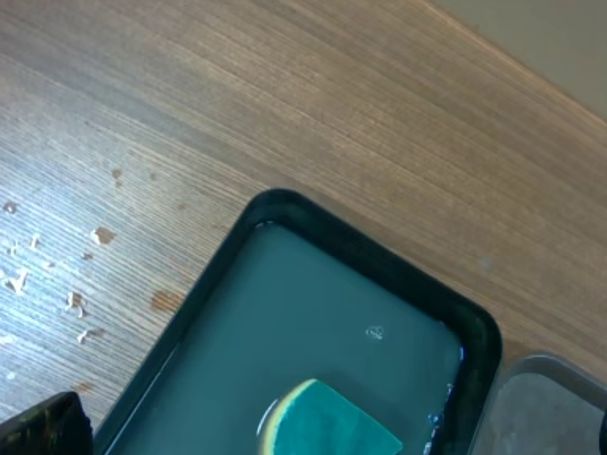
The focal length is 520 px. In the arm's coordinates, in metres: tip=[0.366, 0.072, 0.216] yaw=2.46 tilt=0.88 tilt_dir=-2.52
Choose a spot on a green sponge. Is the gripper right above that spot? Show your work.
Green sponge: pixel (326, 447)
Spot straight below the gripper: (226, 433)
Offset right in the picture ≈ 0.053 m
Offset up in the picture ≈ -0.008 m
Picture right, in the arm's axes = (cos(yaw), sin(yaw)) = (cos(2.46), sin(2.46)) = (-0.777, 0.630)
Picture up, in the arm's axes = (-sin(yaw), cos(yaw)) = (-0.630, -0.777)
Move = offset right × picture right + offset up × picture up = 0.053 × (-0.777, 0.630) + (-0.008) × (-0.630, -0.777) = (-0.036, 0.040) m
Goal = tip + move = (0.366, 0.072) + (-0.036, 0.040) = (0.330, 0.112) m
Distance to move = √((-0.036)² + 0.040²) = 0.054 m
Lined up (within 0.02 m)? 0.054 ≥ 0.02, so no
